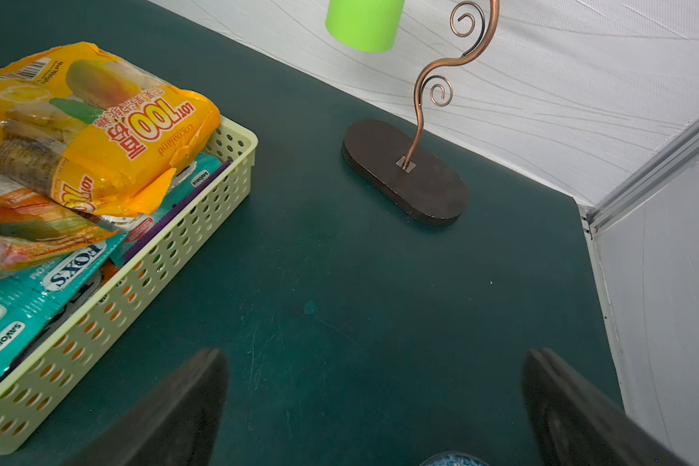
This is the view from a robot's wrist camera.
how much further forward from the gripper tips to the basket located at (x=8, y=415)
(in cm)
5.2 cm.

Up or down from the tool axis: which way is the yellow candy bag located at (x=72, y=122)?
Up.

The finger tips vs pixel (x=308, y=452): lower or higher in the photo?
Higher.

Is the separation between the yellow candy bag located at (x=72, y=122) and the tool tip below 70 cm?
Yes.

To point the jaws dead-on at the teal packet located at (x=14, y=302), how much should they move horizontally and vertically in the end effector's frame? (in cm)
25.3 cm left, 7.6 cm down.

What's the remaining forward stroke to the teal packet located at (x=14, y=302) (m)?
0.098 m.

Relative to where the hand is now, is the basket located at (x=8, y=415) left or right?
Left.

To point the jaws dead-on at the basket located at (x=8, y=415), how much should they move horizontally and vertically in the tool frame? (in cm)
23.1 cm left, 11.9 cm down.

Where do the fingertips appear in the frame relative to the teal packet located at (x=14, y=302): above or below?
Below.

